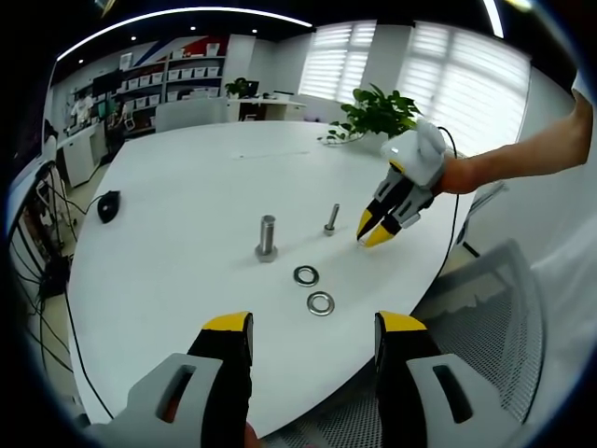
1. Do you have the washers in sight? Return a boolean.
true
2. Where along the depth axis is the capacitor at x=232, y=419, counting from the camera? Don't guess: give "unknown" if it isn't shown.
unknown
3. Work out whether the point at x=190, y=124 or the point at x=259, y=76 is the more distant one.
the point at x=259, y=76
